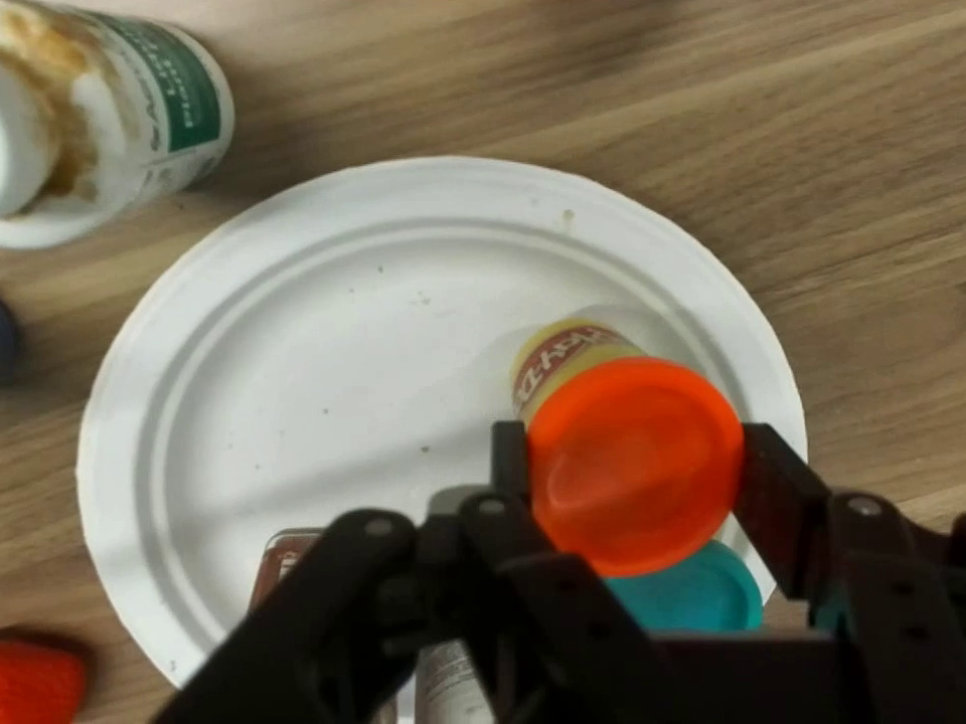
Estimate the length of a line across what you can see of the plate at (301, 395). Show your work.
Actual size ≈ 19.1 cm
Edge pixels: (79, 493), (715, 260)
Apparent size = √((715 - 79)² + (493 - 260)²) = 677 px
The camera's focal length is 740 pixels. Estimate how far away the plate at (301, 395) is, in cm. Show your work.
Distance from the camera = focal length · actual size / apparent size = 740 · 19.1 / 677 = 20.9 cm
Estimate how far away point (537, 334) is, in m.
0.219
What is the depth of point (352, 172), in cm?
18.6
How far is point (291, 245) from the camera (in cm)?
19.1
